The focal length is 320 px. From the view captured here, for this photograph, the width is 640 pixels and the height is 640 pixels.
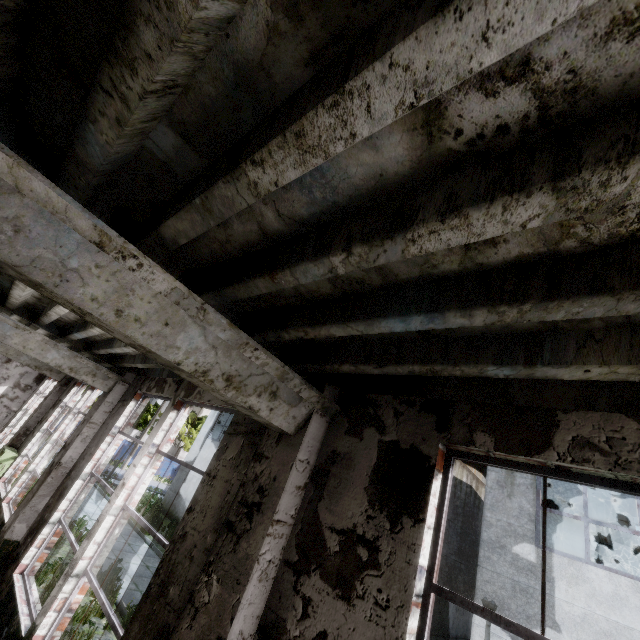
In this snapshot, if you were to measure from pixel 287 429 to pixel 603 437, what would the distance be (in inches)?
82.6

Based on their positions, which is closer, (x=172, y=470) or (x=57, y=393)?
(x=57, y=393)

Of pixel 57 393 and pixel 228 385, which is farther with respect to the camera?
pixel 57 393

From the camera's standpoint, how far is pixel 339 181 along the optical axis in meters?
1.38

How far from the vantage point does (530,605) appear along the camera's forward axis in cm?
837

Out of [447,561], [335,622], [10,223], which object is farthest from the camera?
[447,561]

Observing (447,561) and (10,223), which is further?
(447,561)

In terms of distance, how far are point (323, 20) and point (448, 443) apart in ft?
7.62

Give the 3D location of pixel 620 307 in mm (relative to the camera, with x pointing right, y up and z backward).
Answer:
(1126, 47, -1199)

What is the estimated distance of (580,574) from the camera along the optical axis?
26.8ft

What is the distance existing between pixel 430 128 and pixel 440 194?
0.22 m

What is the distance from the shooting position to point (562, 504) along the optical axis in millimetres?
17469

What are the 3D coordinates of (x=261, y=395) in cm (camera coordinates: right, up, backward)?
(-46, -60, -253)

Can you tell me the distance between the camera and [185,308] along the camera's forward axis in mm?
2070

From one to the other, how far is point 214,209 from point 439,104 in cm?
106

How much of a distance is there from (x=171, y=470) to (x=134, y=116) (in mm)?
44555

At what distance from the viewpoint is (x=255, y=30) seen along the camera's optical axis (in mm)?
1033

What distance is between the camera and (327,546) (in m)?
2.29

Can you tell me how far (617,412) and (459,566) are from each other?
679 inches

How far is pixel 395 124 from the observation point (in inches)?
43.8

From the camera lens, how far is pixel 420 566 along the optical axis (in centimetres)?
191

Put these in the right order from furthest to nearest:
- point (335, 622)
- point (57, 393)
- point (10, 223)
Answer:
point (57, 393) > point (335, 622) > point (10, 223)

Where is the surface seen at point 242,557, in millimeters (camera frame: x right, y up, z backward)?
(-577, -1768, -2383)
